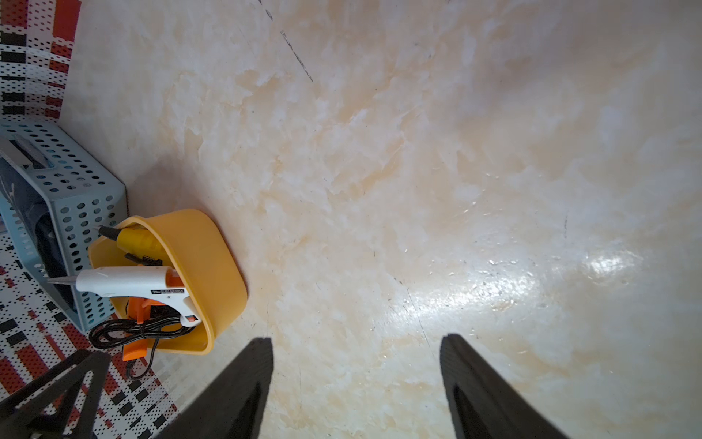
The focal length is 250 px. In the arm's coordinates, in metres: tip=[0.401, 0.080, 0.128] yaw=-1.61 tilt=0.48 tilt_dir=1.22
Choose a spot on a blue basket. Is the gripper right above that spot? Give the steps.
Blue basket: at (84, 194)
Going straight down, the gripper lands at: (421, 239)
Error right in the image ≈ -0.435 m
Error up in the image ≈ -0.003 m
Image right, in the arm's axes = (cos(yaw), sin(yaw)) = (cos(-1.61), sin(-1.61)) = (-0.039, -0.999)
Image up, in the arm's axes = (-sin(yaw), cos(yaw)) = (0.999, -0.039)
Move = error right × image right + error up × image up = -0.435 × (-0.039, -0.999) + (-0.003) × (0.999, -0.039) = (0.014, 0.435) m
Goal = tip + move = (0.401, 0.080) + (0.014, 0.435) = (0.415, 0.515) m
Length of the move = √(0.014² + 0.435²) = 0.435 m
Lined up (within 0.02 m)? 0.435 ≥ 0.02, so no
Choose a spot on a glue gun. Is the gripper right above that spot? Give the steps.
Glue gun: at (150, 282)
Going straight down, the gripper lands at: (421, 239)
Error right in the image ≈ -0.274 m
Error up in the image ≈ -0.075 m
Image right, in the arm's axes = (cos(yaw), sin(yaw)) = (cos(-1.61), sin(-1.61)) = (-0.039, -0.999)
Image up, in the arm's axes = (-sin(yaw), cos(yaw)) = (0.999, -0.039)
Move = error right × image right + error up × image up = -0.274 × (-0.039, -0.999) + (-0.075) × (0.999, -0.039) = (-0.064, 0.277) m
Goal = tip + move = (0.401, 0.080) + (-0.064, 0.277) = (0.337, 0.357) m
Length of the move = √((-0.064)² + 0.277²) = 0.284 m
Lined up (within 0.02 m)? 0.284 ≥ 0.02, so no
